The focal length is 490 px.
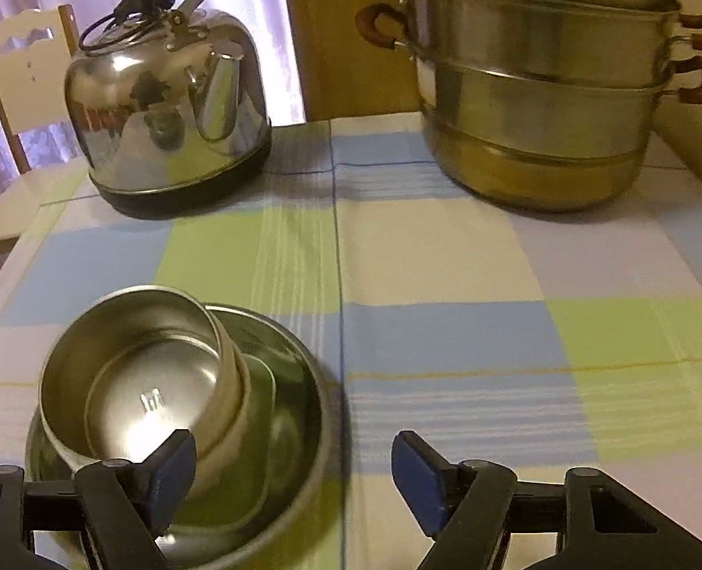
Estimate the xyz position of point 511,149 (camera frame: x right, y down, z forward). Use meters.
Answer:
(0.145, -0.122, 0.425)

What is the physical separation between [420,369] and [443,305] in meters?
0.066

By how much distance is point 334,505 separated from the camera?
0.282m

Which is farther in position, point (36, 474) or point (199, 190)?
point (199, 190)

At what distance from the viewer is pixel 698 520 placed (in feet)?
0.787

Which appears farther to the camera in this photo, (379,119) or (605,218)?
(379,119)

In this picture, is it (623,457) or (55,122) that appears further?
(55,122)

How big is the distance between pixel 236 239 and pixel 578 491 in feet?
1.420

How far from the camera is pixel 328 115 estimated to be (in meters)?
0.647

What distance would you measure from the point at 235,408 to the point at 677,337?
344 mm

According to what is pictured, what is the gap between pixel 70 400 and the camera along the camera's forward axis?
0.837 ft

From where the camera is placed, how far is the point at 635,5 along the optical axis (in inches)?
12.47

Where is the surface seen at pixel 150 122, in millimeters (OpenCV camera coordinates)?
(-191, -162, 442)

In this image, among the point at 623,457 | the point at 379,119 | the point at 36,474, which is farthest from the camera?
the point at 379,119

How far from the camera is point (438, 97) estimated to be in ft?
1.477

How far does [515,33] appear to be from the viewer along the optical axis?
35.7 cm

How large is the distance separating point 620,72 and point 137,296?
41.0cm

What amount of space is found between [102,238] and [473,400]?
41.0 cm

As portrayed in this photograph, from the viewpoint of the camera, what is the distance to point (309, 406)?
304 millimetres

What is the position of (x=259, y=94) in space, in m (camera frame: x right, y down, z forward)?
(-0.095, -0.208, 0.510)

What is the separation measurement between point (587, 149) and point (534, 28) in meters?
0.117

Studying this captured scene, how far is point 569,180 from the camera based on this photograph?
0.423 metres

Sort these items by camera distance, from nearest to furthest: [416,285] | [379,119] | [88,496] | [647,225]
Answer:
[88,496]
[416,285]
[647,225]
[379,119]
